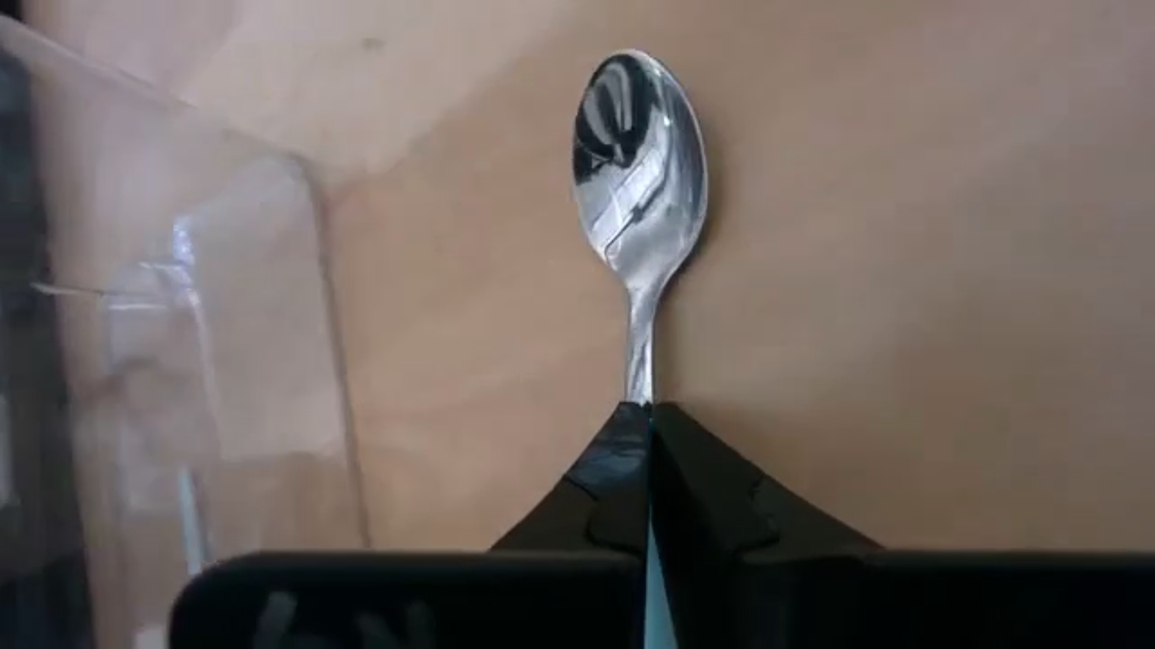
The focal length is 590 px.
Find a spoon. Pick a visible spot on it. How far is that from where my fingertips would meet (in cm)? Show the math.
Where the fingertips would meet: at (636, 432), depth ≈ 11.0 cm
Spoon: at (639, 152), depth ≈ 10.6 cm
Ahead = object depth - fingertip depth = 10.6 - 11.0 = -0.4 cm
Right of the fingertips ≈ 0.0 cm
Down from the fingertips ≈ -5.1 cm
Total distance = √(ahead² + right² + down²) = √((-0.4)² + 0.0² + (-5.1)²) = 5.1 cm
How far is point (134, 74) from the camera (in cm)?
21.5
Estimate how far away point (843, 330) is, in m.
0.094
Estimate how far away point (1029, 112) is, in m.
0.084
